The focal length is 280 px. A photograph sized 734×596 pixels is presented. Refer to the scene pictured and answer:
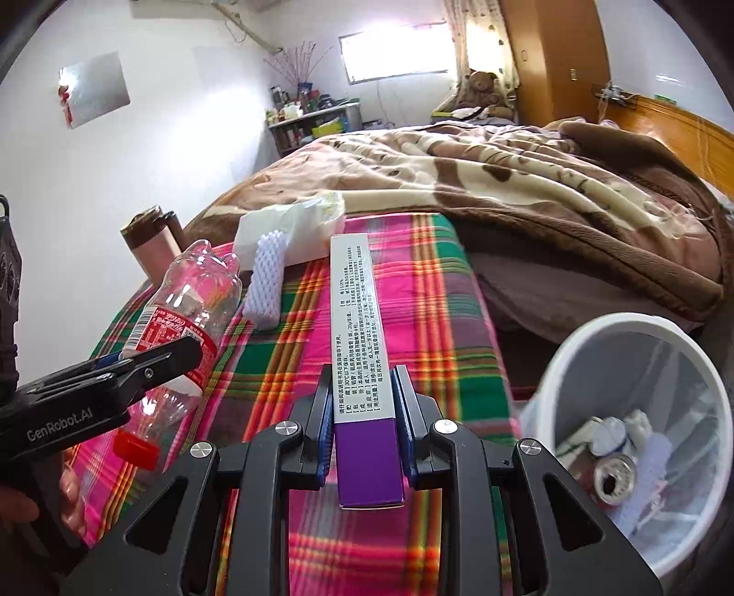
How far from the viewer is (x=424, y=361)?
207 mm

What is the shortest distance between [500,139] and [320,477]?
100.4 centimetres

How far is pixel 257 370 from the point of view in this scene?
0.234 m

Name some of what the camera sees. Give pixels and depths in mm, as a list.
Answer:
- white bin (574, 358): 173 mm

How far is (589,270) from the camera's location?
0.352 meters

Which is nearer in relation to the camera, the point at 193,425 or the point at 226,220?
the point at 193,425

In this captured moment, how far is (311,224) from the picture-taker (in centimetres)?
31.3

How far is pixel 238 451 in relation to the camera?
0.229ft

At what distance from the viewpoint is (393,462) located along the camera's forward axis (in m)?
0.079

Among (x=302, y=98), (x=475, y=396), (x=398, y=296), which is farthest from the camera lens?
(x=302, y=98)

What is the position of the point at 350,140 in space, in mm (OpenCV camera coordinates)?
(-47, -799, 1218)

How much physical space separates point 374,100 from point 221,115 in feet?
4.343

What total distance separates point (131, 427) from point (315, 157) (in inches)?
46.05

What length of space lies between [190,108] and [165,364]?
1869mm

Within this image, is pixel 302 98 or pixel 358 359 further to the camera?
pixel 302 98

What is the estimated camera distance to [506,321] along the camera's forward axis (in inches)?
17.67

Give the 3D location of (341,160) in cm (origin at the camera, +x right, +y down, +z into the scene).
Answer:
(-6.8, -54.1, 96.2)

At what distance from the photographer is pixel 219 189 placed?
1560 mm
